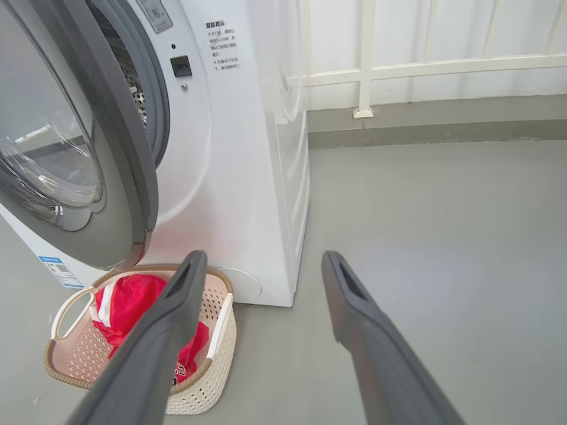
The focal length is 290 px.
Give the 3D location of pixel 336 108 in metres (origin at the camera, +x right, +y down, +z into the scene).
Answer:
(0.241, -0.490, 1.437)

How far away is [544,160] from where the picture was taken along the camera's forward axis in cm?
102.0

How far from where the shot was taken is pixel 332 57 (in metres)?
1.322

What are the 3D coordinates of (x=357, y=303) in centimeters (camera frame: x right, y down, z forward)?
(2.1, 2.6, 8.4)

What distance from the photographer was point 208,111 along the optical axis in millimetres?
387

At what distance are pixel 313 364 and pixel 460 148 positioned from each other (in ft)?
3.310

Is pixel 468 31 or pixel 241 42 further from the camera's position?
pixel 468 31

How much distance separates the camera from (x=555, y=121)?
3.620 ft

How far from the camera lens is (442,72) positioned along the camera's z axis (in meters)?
1.241

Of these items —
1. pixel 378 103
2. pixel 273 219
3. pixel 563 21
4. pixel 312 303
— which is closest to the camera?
pixel 273 219

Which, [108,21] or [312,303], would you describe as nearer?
[108,21]

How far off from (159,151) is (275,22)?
0.805 feet

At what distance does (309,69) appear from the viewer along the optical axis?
1328 mm

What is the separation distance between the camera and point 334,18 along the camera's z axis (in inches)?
49.11

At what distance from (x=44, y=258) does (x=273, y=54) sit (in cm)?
70.0

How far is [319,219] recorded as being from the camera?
0.881 metres

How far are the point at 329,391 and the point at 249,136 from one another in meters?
0.440

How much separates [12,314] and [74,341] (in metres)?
0.415

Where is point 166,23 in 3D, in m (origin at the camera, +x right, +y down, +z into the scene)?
(-0.137, -0.220, 0.338)

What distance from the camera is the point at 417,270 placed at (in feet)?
2.269

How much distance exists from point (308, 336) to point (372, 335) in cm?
54.7

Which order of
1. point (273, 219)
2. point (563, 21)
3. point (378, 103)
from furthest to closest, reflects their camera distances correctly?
point (378, 103), point (563, 21), point (273, 219)

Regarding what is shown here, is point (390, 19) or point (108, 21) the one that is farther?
point (390, 19)
